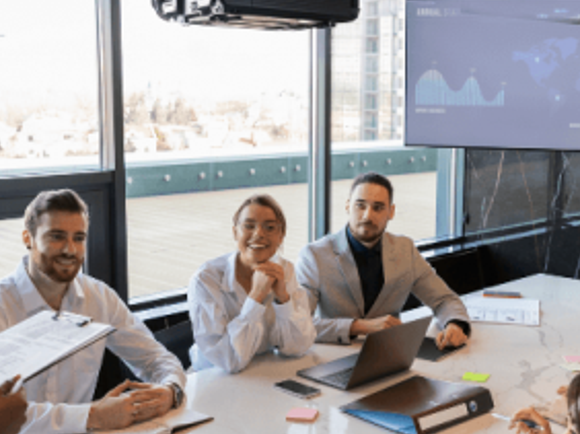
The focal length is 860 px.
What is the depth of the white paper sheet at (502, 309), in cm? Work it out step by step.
Edges: (466, 309), (540, 312)
True size: about 30.2 cm
Size in the image = sqrt((540 - 466)^2 + (312 - 309)^2) = 74 px
Depth = focal length * true size / size in the image = 860 * 30.2 / 74 = 351.0 cm
